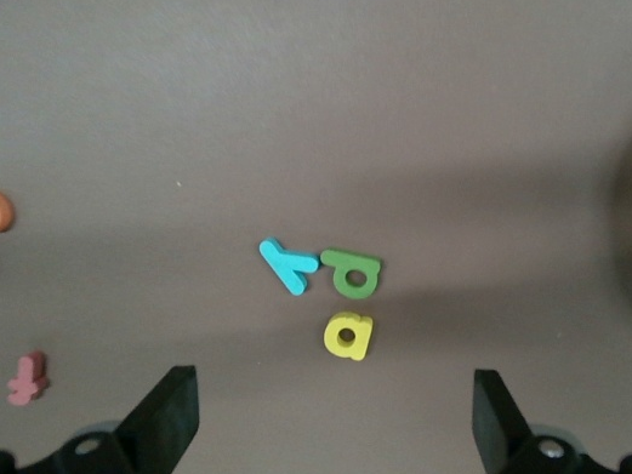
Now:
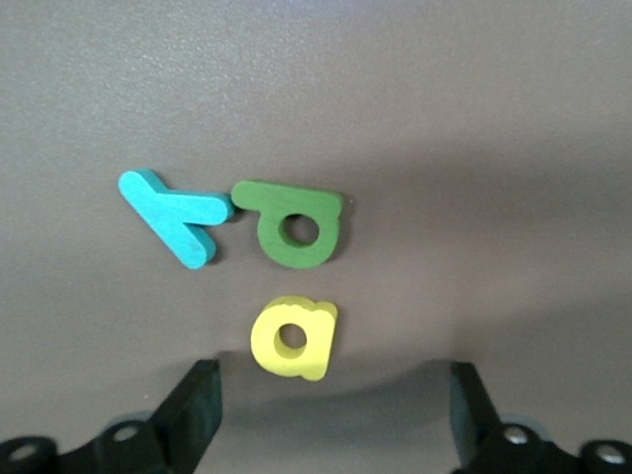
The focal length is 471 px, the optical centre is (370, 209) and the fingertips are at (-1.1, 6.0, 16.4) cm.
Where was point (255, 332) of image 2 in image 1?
[326, 332]
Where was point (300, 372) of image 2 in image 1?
[350, 355]
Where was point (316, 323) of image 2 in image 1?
[360, 328]
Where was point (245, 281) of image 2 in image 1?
[323, 302]
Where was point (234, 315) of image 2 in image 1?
[315, 321]
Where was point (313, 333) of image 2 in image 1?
[359, 334]
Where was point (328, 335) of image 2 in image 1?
[367, 336]
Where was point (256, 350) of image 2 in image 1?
[326, 342]
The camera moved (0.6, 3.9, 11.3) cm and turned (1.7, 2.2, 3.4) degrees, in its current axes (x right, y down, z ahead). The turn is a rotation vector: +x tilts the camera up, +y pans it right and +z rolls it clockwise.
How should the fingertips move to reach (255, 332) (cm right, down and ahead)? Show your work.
Same point in image 1: (326, 332)
Lens distortion: small
With the camera's turn undone = (326, 332) rotated by (-1.7, -2.2, -3.4) degrees = (315, 351)
Parallax in x = 315 - 255 = 60 px
Pixels from centre = 315 - 370 = -55 px
Depth = (focal length · move right - pixels from centre · move ahead) / parallax = (471 · 0.6 - (-55) · 11.3) / 60 = (282.6 - (-621.5)) / 60 = 904.1 / 60 = 15.1 cm
Right of the camera = (x - centre x) · depth / focal length = (255 - 370) · 15.1 / 471 = -3.7 cm
Down from the camera = (y - centre y) · depth / focal length = (332 - 209) · 15.1 / 471 = 3.9 cm
From the fingertips = (right, down, depth) - fingertips = (-3.7, 3.9, 15.1) - (-1.1, 6.0, 16.4) = (-2.6, -2.1, -1.3) cm
Between the fingers? no
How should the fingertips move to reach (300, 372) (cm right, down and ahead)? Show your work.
Same point in image 1: (350, 355)
Lens distortion: small
With the camera's turn undone = (350, 355) rotated by (-1.7, -2.2, -3.4) degrees = (341, 372)
Parallax in x = 341 - 300 = 41 px
Pixels from centre = 341 - 370 = -29 px
Depth = (focal length · move right - pixels from centre · move ahead) / parallax = (471 · 0.6 - (-29) · 11.3) / 41 = (282.6 - (-327.7)) / 41 = 610.3 / 41 = 14.9 cm
Right of the camera = (x - centre x) · depth / focal length = (300 - 370) · 14.9 / 471 = -2.2 cm
Down from the camera = (y - centre y) · depth / focal length = (372 - 209) · 14.9 / 471 = 5.2 cm
From the fingertips = (right, down, depth) - fingertips = (-2.2, 5.2, 14.9) - (-1.1, 6.0, 16.4) = (-1.1, -0.8, -1.5) cm
Between the fingers? yes
